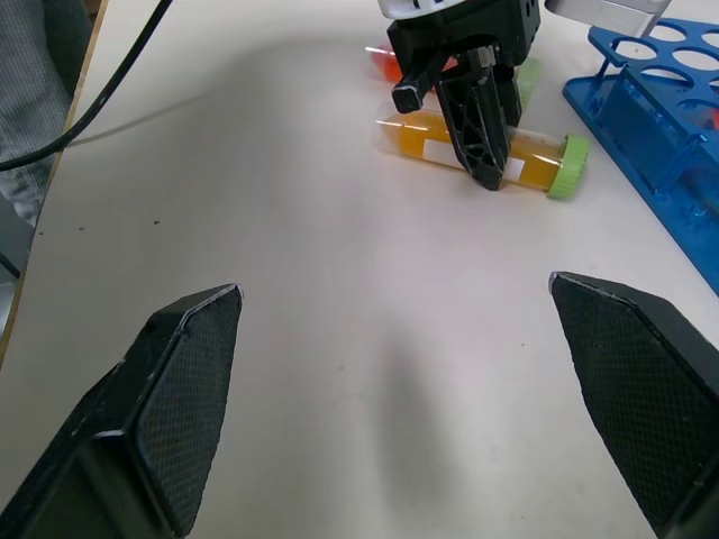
The scene depth at point column 394, row 376 is 6.9 inches.
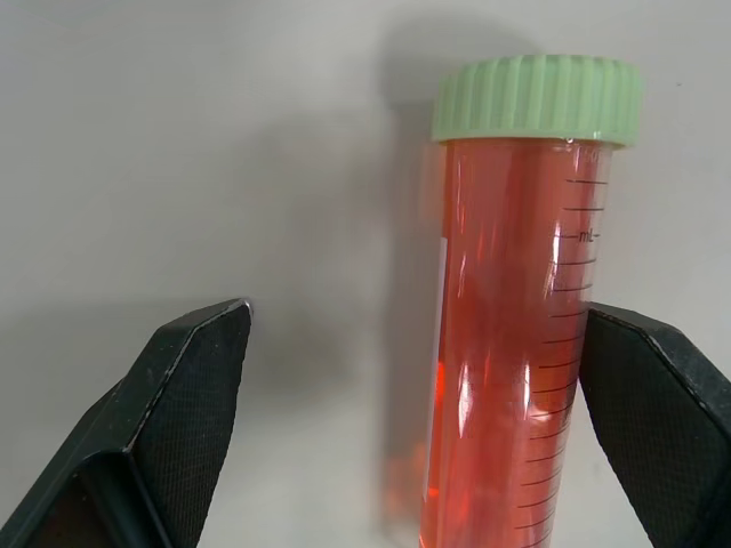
The scene depth at point column 680, row 467 is 2.5 inches.
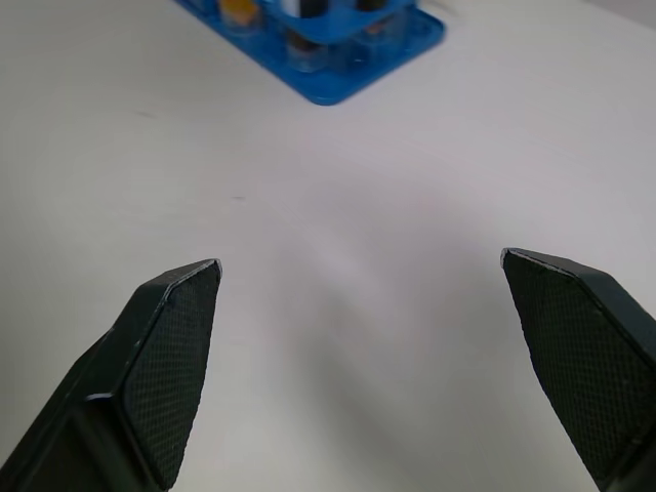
The scene depth at point column 287, row 21 is 8.6 inches.
